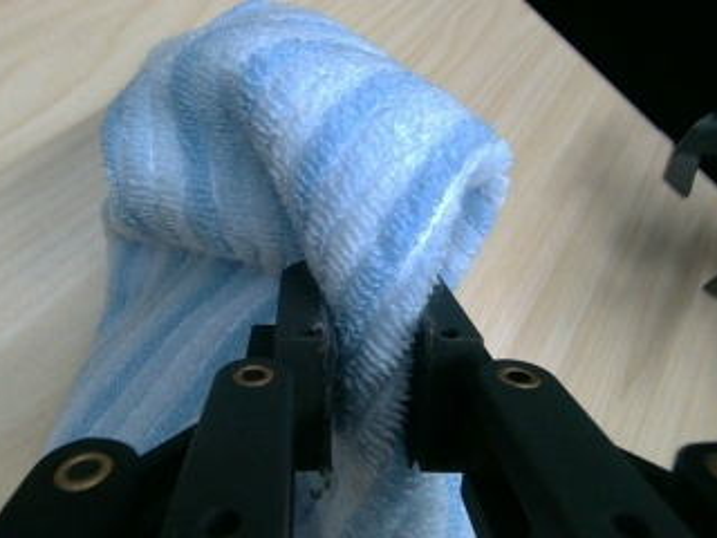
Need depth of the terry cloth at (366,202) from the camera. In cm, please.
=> I'd say 8.8 cm.
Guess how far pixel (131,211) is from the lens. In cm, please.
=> Estimated at 11.9 cm.
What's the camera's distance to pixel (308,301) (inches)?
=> Around 3.5 in.
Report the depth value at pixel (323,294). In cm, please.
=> Close to 9.2 cm.
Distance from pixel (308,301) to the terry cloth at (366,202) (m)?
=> Around 0.021 m.
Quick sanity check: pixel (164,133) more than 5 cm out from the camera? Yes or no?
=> Yes
